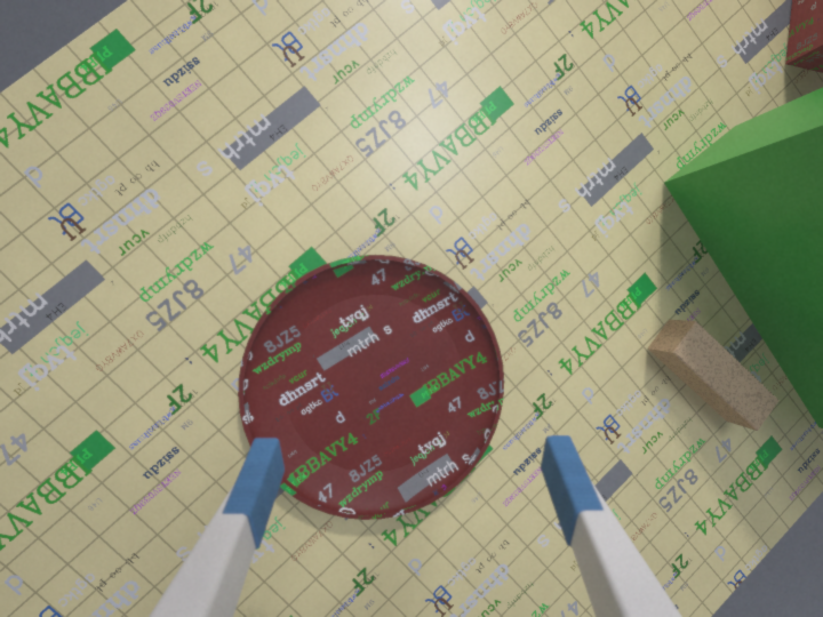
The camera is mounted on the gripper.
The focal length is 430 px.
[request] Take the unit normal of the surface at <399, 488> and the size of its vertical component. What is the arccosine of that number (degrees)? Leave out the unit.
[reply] 22
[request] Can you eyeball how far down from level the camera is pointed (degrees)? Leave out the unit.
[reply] 81
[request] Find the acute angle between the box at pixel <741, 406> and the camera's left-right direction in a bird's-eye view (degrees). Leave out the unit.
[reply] 40
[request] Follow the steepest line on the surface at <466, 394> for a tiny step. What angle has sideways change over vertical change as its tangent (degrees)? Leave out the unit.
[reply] 74
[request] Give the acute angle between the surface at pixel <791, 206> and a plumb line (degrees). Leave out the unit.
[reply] 0
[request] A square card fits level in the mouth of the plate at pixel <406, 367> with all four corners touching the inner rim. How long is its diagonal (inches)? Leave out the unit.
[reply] 5.7
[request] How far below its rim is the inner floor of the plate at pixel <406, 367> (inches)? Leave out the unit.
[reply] 0.4
